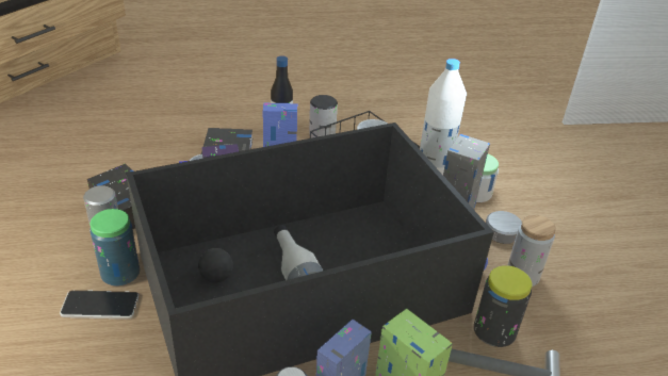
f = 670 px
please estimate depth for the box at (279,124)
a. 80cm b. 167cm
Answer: b. 167cm
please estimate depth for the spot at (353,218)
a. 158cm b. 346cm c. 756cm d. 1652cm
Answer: a. 158cm
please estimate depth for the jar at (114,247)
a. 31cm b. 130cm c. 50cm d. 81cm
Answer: b. 130cm
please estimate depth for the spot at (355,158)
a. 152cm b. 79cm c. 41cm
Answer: a. 152cm
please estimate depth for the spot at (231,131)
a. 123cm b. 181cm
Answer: b. 181cm
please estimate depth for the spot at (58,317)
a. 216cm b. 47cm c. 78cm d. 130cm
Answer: d. 130cm
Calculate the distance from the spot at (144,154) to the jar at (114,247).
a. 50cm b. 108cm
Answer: a. 50cm
